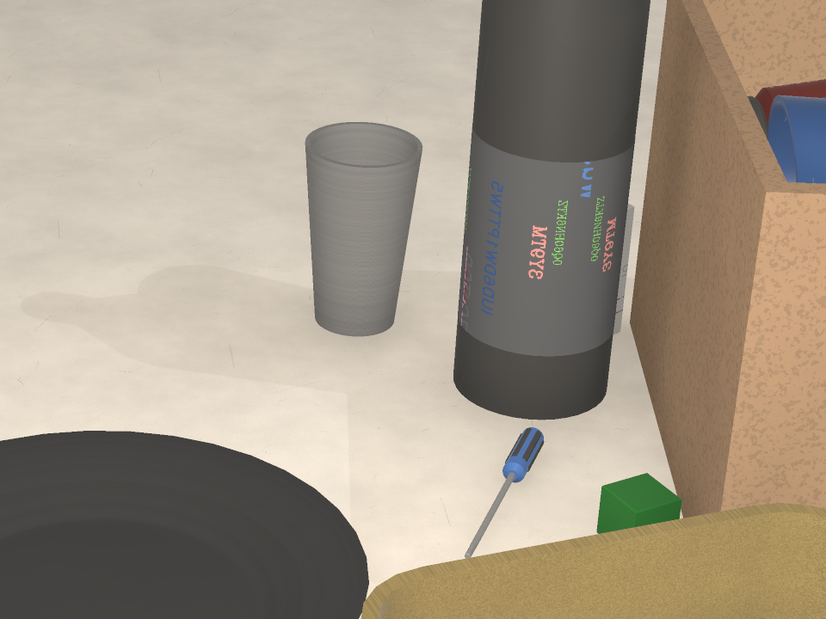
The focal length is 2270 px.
1. Estimate, in the real 3D scene, the distance from the cup at pixel (360, 222) to the cube at pixel (636, 504).
Options: 82.3 cm | 26.1 cm | 14.7 cm | 46.3 cm
26.1 cm
2. Where along the depth axis is the cup at pixel (360, 222), counting from the camera?
Options: 24.2 cm | 129.0 cm | 73.9 cm | 42.3 cm
129.0 cm
3. Estimate the true distance between pixel (41, 482) and the screwdriver at pixel (512, 474).
Options: 43.2 cm | 24.3 cm
24.3 cm
4. How far apart are pixel (597, 245) and pixel (717, 517) in real space, point to point?
Options: 23.5 cm | 14.9 cm
23.5 cm
5. What's the camera's distance to the cube at pixel (636, 504)?
Options: 71.9 cm | 45.8 cm | 29.2 cm | 112.7 cm
112.7 cm
6. What's the depth of the screwdriver at pixel (512, 474) in this frame?
Options: 118.6 cm | 237.4 cm
118.6 cm
